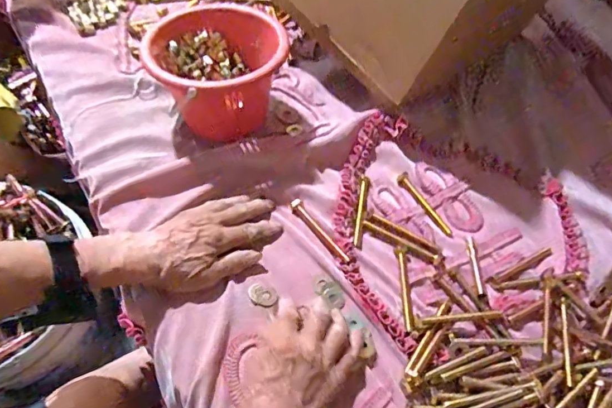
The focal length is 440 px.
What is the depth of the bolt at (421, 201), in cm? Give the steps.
Edge pixels: (399, 175), (449, 237)
Actual size ≈ 10.6 cm
Size in the image = √((449 − 399)² + (237 − 175)²) = 80 px
Distance from the camera = focal length × actual size ÷ size in the image = 440 × 10.6 ÷ 80 = 58.3 cm
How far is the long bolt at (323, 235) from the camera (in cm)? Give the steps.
Edge pixels: (292, 200), (346, 264)
Actual size ≈ 10.3 cm
Size in the image = √((346 − 292)² + (264 − 200)²) = 84 px
Distance from the camera = focal length × actual size ÷ size in the image = 440 × 10.3 ÷ 84 = 54.0 cm
